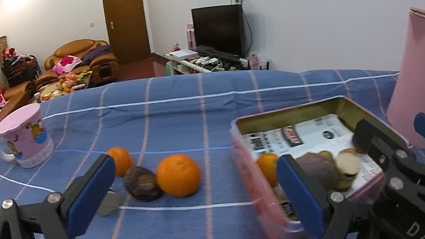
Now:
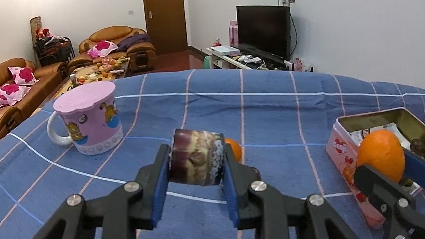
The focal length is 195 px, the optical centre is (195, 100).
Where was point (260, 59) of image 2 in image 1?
[217, 60]
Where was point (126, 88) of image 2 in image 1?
[57, 106]
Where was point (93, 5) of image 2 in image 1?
[56, 20]
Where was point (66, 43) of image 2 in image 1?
[32, 61]
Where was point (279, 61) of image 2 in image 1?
[234, 59]
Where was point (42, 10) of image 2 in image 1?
[7, 29]
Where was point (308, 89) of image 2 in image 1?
[215, 90]
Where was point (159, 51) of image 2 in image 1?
[121, 61]
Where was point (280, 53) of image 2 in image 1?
[235, 51]
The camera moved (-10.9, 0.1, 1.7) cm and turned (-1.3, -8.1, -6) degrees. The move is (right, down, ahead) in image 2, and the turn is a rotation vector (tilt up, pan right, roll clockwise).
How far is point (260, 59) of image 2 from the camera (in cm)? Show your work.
Same point in image 1: (217, 60)
Lens distortion: too large to triangulate
Depth ~ 168.5 cm
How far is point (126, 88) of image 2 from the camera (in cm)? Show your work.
Same point in image 1: (57, 106)
Lens distortion: too large to triangulate
Depth ~ 37.0 cm
